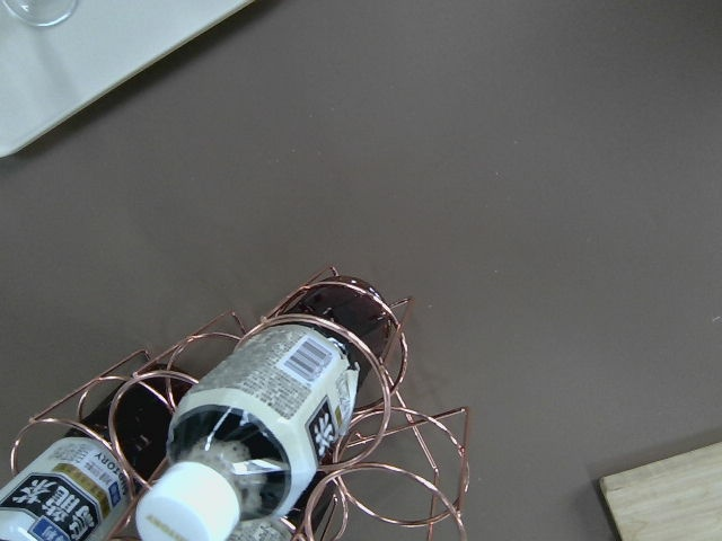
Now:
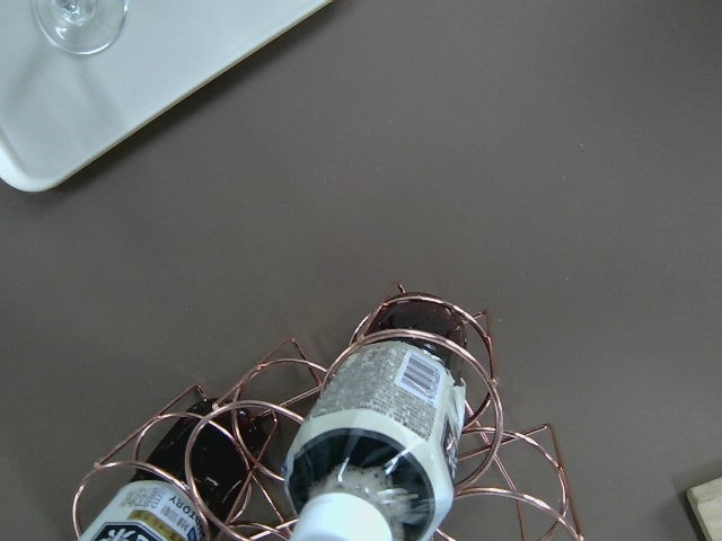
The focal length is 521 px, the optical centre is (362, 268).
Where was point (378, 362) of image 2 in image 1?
[270, 344]
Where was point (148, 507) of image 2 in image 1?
[73, 461]
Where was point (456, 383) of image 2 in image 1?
[350, 367]
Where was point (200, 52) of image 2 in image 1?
[152, 29]
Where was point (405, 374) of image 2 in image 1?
[291, 358]
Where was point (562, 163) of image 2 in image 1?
[496, 159]
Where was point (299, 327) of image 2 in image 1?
[241, 301]
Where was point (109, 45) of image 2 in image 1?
[67, 17]
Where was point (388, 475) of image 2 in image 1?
[246, 448]
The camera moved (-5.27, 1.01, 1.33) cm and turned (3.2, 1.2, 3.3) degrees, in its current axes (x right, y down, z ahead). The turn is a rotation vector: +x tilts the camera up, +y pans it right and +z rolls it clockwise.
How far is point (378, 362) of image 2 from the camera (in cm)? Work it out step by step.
Same point in image 1: (270, 344)
Lens distortion: small
Without the rotation = (270, 344) rotated by (-3.2, -1.2, -3.3) degrees = (263, 380)
Parallax in x = 263 - 378 = -115 px
Pixels from centre = 263 - 362 = -99 px
Depth = (focal length * move right - pixels from centre * move ahead) / parallax = (521 * (-5.27) - (-99) * 1.33) / (-115) = (-2745.67 - (-131.67)) / (-115) = -2614 / (-115) = 22.7 cm
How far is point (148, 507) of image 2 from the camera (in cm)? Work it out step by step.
Same point in image 1: (73, 461)
Lens distortion: small
Without the rotation = (73, 461) rotated by (-3.2, -1.2, -3.3) degrees = (64, 515)
Parallax in x = 64 - 148 = -84 px
Pixels from centre = 64 - 362 = -298 px
Depth = (focal length * move right - pixels from centre * move ahead) / parallax = (521 * (-5.27) - (-298) * 1.33) / (-84) = (-2745.67 - (-396.34)) / (-84) = -2349.33 / (-84) = 28.0 cm
